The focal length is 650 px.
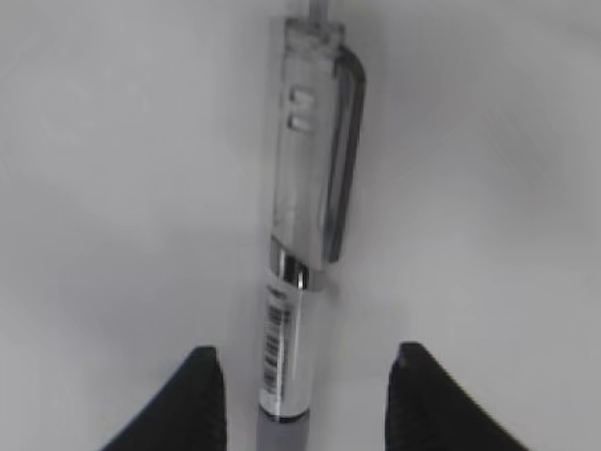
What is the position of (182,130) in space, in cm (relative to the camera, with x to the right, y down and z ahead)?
(-2.3, -1.9, 12.8)

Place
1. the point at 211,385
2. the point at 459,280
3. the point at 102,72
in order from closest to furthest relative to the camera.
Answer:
1. the point at 211,385
2. the point at 102,72
3. the point at 459,280

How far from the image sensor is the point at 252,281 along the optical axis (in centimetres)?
14.1

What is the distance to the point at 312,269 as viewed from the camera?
0.427 feet

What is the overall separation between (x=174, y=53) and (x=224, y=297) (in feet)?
0.172

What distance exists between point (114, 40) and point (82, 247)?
0.043 metres

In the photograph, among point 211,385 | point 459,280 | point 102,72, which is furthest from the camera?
point 459,280

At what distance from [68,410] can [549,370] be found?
0.113 meters

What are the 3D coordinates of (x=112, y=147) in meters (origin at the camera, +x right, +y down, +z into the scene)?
(-0.037, -0.015, 0.128)

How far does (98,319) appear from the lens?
0.143 m

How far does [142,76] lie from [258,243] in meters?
0.041

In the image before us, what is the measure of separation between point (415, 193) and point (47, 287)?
0.264 feet

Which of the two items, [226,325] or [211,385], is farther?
[226,325]

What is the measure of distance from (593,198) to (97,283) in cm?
10.7

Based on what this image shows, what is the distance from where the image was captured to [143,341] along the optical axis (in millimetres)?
146

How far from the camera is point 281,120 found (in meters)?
0.121

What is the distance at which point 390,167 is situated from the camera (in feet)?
0.435

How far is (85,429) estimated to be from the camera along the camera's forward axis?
0.155 metres

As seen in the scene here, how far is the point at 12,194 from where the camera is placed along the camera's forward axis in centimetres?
13.1

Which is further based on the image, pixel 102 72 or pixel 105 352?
pixel 105 352

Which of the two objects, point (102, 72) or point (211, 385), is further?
point (102, 72)

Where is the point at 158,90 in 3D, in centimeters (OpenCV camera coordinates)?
(-2.7, -2.6, 12.4)

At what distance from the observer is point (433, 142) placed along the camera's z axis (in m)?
0.131
